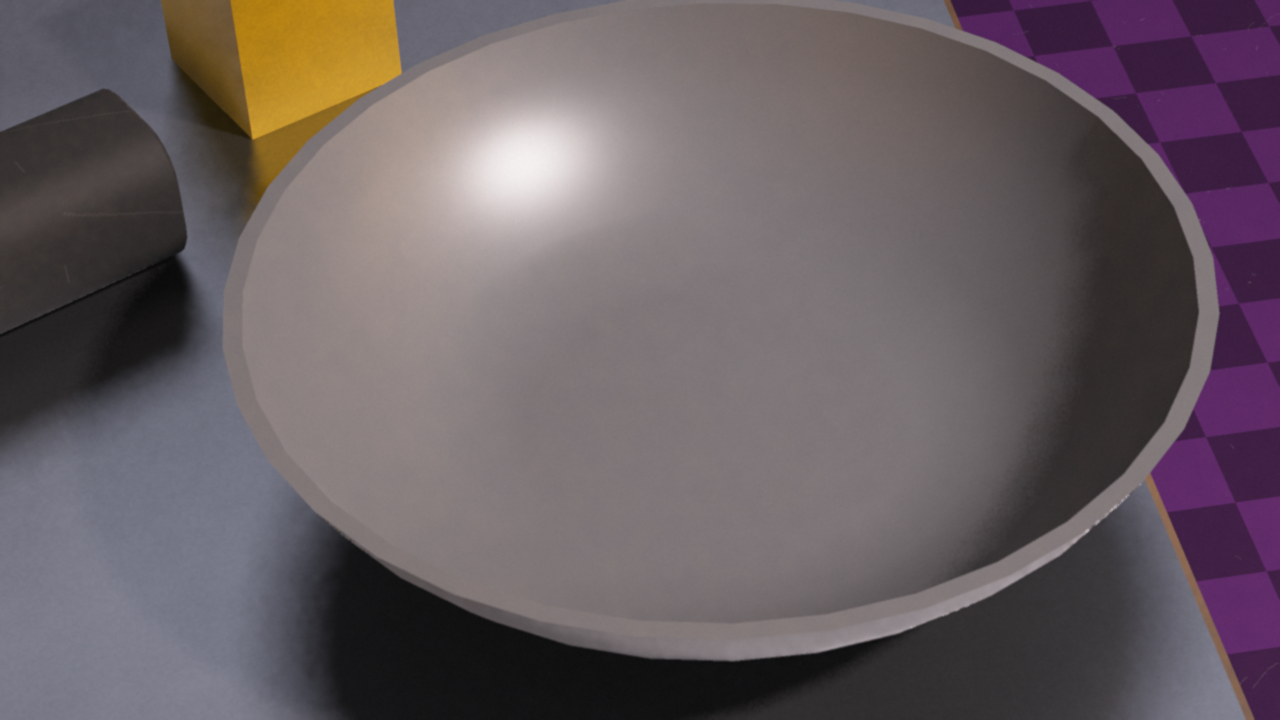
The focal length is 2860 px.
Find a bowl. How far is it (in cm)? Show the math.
Position in the image: (720, 323)
Edge pixels: (223, 330), (1216, 330)
Apparent span = 1216 - 223 = 993 px
Real span ≈ 15.0 cm
Depth = focal length · real span / apparent span = 2860 · 15.0 / 993 = 43.2 cm
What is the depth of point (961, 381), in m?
0.466
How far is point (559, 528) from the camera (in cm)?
44.4
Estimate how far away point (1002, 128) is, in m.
0.481
